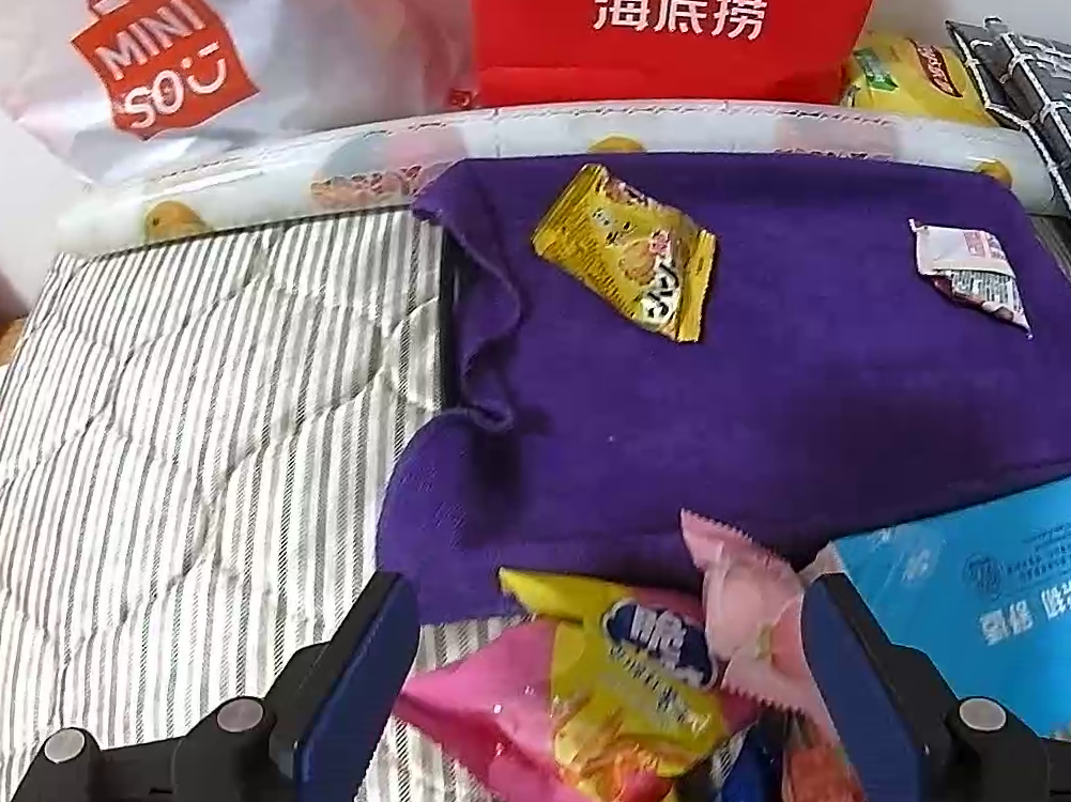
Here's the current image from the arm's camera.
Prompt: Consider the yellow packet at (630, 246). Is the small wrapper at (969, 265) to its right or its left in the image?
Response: Right

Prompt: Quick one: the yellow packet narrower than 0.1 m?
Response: Yes

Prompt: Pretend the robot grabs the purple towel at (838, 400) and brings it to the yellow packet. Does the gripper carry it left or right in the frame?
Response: Left

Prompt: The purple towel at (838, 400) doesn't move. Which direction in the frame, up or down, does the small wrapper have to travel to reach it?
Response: Down

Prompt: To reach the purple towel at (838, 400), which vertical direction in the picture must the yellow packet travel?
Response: Down

